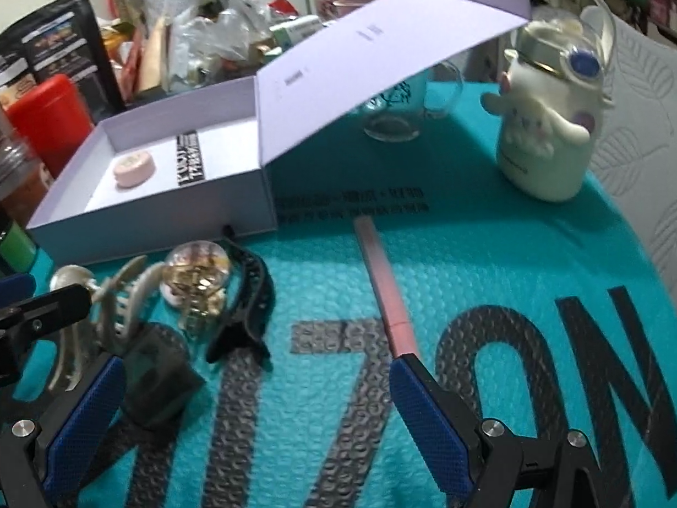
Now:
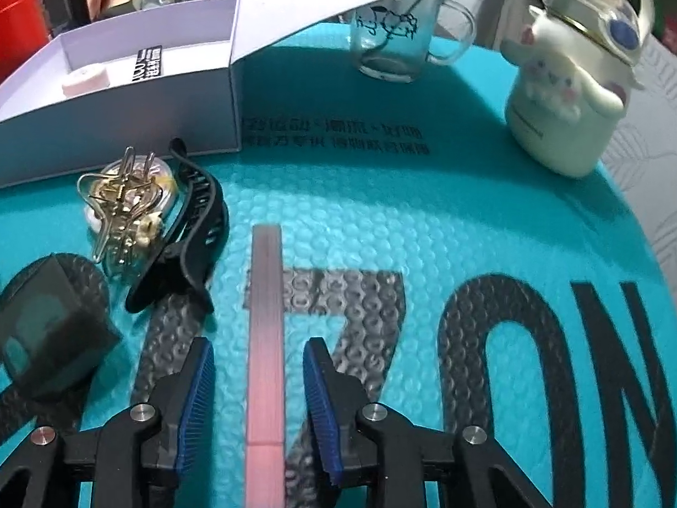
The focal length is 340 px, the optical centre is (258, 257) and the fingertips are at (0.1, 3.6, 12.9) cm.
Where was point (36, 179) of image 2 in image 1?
[106, 260]
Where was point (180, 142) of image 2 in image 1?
[229, 229]
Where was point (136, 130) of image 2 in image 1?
[191, 219]
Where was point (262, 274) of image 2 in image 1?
[303, 328]
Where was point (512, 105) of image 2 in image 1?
[499, 146]
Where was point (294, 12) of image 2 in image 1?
[307, 109]
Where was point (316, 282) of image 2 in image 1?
[342, 329]
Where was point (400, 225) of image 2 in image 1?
[404, 278]
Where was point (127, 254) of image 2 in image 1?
[203, 321]
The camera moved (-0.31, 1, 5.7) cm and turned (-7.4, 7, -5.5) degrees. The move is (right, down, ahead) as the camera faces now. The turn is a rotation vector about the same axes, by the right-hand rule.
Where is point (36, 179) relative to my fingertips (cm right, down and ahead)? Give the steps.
Match in image 1: (106, 260)
Lens distortion: too large to triangulate
Depth by eye ≈ 20.8 cm
Right of the camera ≈ -16.5 cm
Down from the camera ≈ -5.8 cm
Offset = (right, down, depth) - fingertips = (-16.5, -5.8, 20.8) - (0.1, 3.6, 12.9) = (-16.6, -9.4, 7.9) cm
Is that point where the fingertips would close? no
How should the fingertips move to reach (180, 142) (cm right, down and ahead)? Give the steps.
Match in image 1: (229, 229)
Lens distortion: too large to triangulate
Depth by eye ≈ 18.8 cm
Right of the camera ≈ -4.6 cm
Down from the camera ≈ -6.7 cm
Offset = (right, down, depth) - fingertips = (-4.6, -6.7, 18.8) - (0.1, 3.6, 12.9) = (-4.7, -10.3, 5.9) cm
Is that point where the fingertips would close? no
